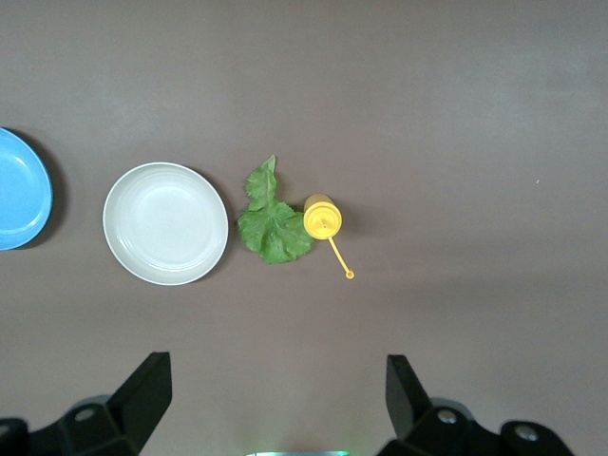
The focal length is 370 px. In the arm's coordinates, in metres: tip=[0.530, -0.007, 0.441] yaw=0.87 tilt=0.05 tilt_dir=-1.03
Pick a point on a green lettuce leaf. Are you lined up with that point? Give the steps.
Green lettuce leaf: pixel (274, 222)
Going straight down, the gripper lands at: (300, 225)
Offset right in the picture: about -0.043 m
Offset up in the picture: about 0.002 m
Picture right, in the arm's axes = (cos(yaw), sin(yaw)) = (cos(0.87), sin(0.87)) = (0.645, 0.764)
Picture up, in the arm's axes = (-sin(yaw), cos(yaw)) = (-0.764, 0.645)
Move = offset right * picture right + offset up * picture up = -0.043 * (0.645, 0.764) + 0.002 * (-0.764, 0.645) = (-0.029, -0.032) m
Target = tip + move = (0.530, -0.007) + (-0.029, -0.032) = (0.501, -0.039) m
Length of the move = sqrt((-0.029)^2 + (-0.032)^2) = 0.043 m
Lined up (within 0.02 m)? 0.043 >= 0.02, so no
